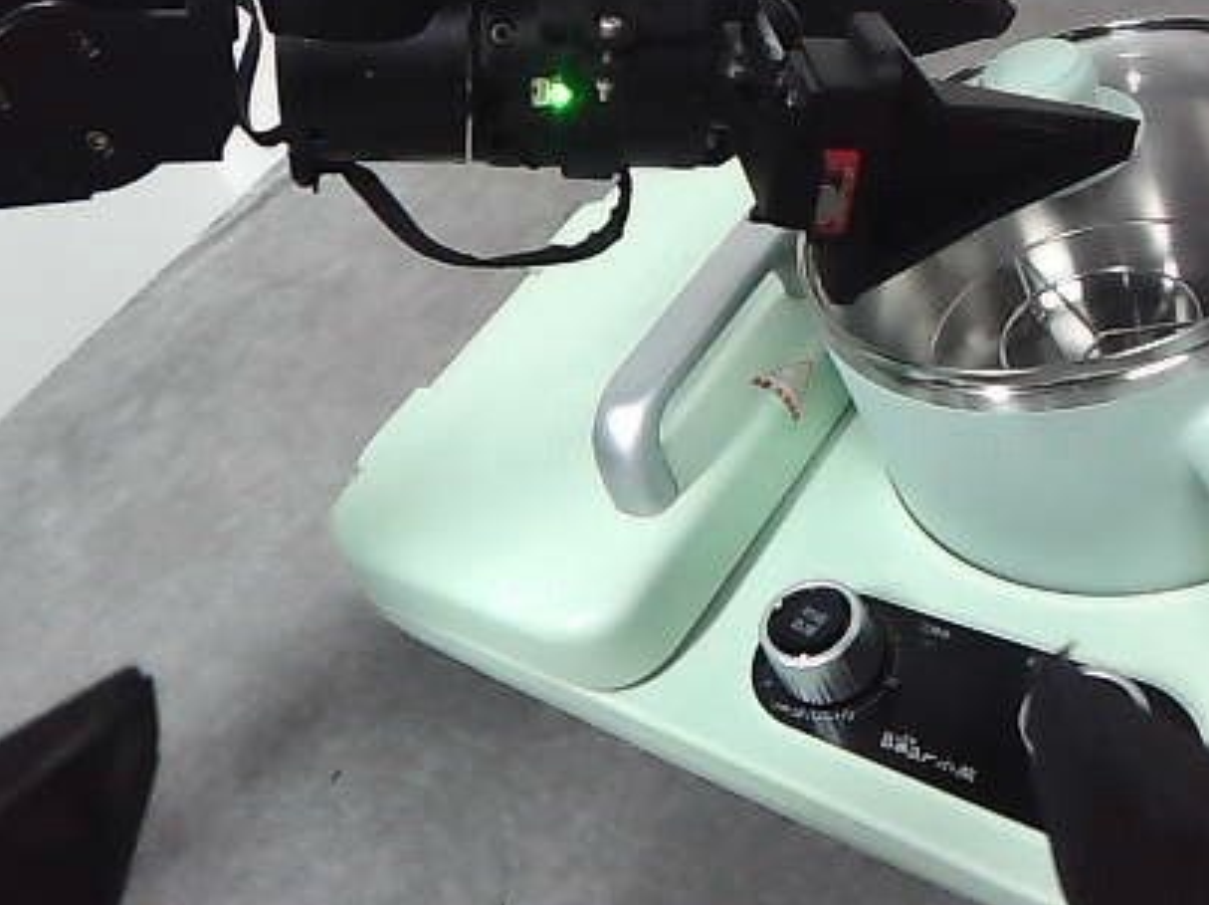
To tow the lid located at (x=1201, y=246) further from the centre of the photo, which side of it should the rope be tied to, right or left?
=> Right.
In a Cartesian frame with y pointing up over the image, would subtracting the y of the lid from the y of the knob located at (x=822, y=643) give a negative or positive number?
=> Negative.
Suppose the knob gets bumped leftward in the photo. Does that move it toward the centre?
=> Yes.
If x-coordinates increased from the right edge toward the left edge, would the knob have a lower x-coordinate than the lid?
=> No.
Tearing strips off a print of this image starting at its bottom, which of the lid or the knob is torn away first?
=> The knob.
